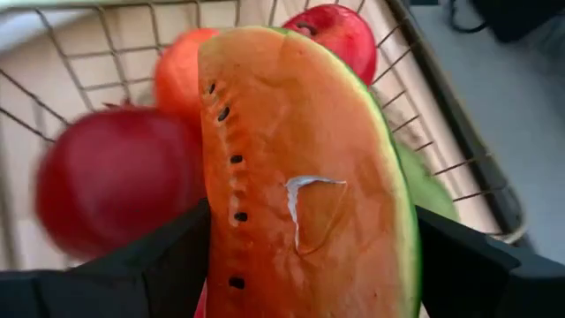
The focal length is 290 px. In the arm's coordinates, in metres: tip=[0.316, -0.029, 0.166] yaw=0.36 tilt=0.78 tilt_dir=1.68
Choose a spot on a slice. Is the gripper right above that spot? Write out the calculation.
Slice: pixel (314, 246)
Going straight down, the gripper lands at: (307, 209)
Gap right in the picture ≈ -0.007 m, ignoring height (the point only appears right of the landing spot because of the viewpoint)
Gap up in the picture ≈ -0.016 m
Picture right, in the arm's axes = (cos(yaw), sin(yaw)) = (cos(0.36), sin(0.36)) = (0.936, 0.352)
Picture up, in the arm's axes = (-sin(yaw), cos(yaw)) = (-0.352, 0.936)
Move = gap right × picture right + gap up × picture up = -0.007 × (0.936, 0.352) + (-0.016) × (-0.352, 0.936) = (-0.001, -0.017) m
New position = tip + move = (0.316, -0.029) + (-0.001, -0.017) = (0.315, -0.046) m
Length of the move = √((-0.001)² + (-0.017)²) = 0.017 m
Lined up (within 0.02 m)? 0.017 < 0.02, so yes
